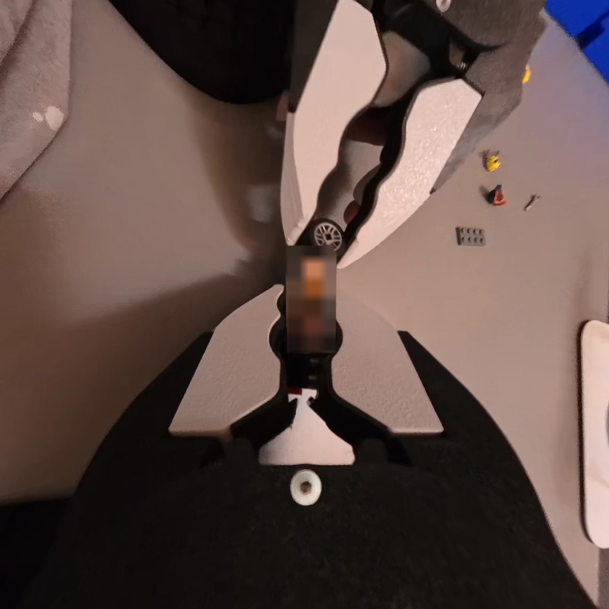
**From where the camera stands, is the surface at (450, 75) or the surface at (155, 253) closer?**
The surface at (450, 75).

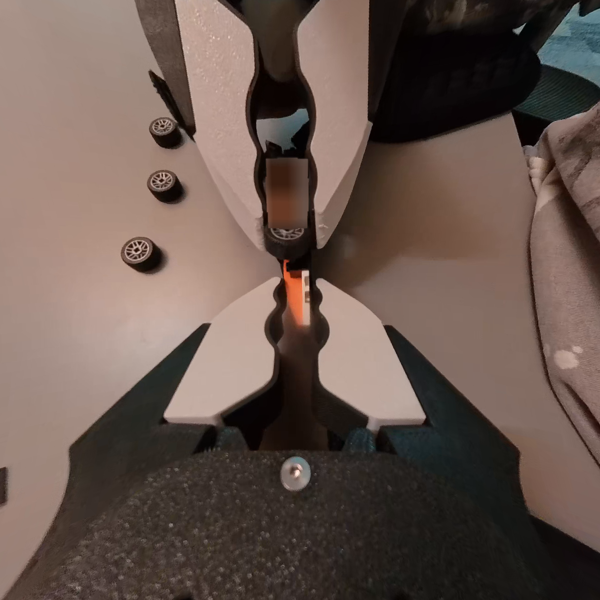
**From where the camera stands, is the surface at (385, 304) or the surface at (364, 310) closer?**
The surface at (364, 310).

